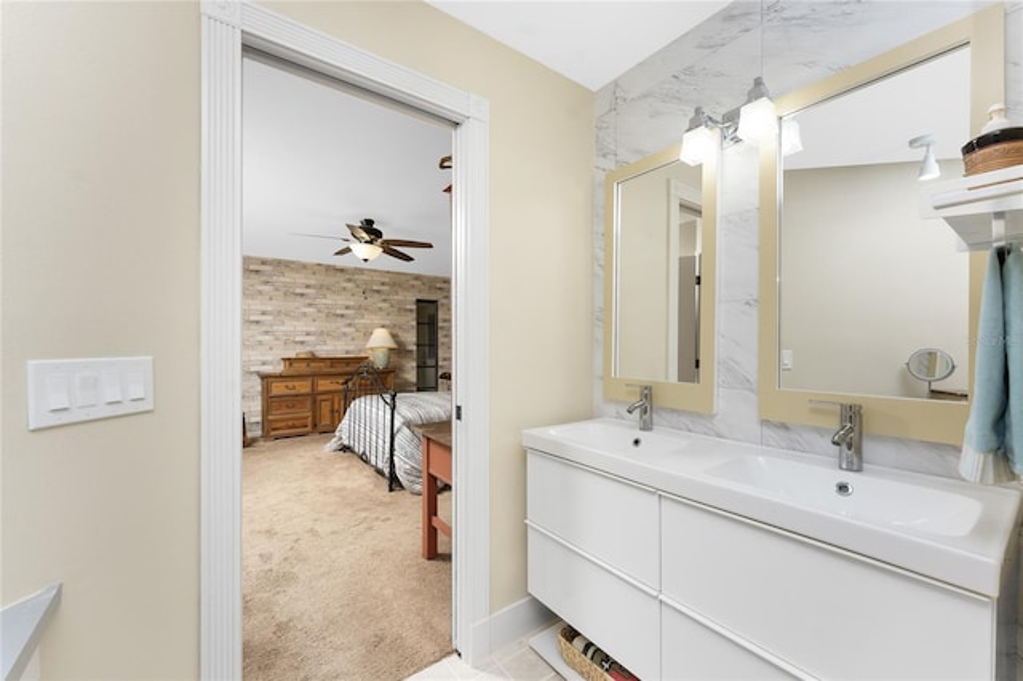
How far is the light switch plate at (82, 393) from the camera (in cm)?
89.8
